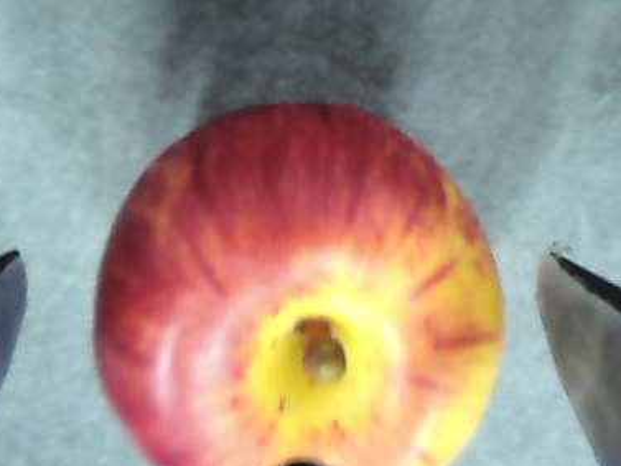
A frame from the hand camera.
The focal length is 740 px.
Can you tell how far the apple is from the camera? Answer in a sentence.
It's about 0.114 meters away.
